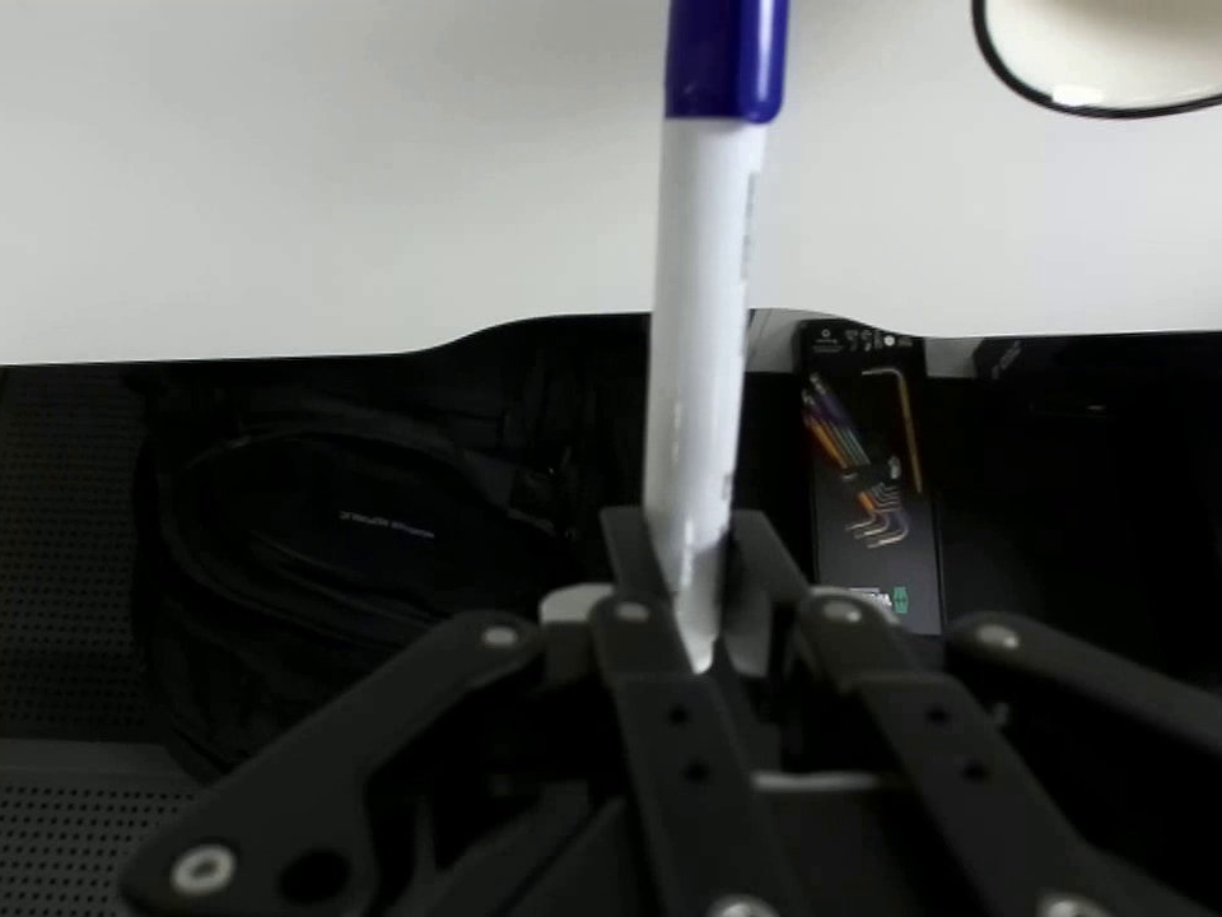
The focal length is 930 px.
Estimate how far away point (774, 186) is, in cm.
36.5
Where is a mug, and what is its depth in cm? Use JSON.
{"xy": [1139, 52], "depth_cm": 21.1}
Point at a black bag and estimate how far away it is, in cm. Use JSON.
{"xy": [339, 536], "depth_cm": 57.6}
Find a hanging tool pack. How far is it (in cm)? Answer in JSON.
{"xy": [873, 511], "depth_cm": 71.5}
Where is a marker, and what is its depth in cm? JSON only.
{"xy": [703, 282], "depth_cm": 14.1}
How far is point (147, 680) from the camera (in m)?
0.580
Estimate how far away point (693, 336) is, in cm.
14.4
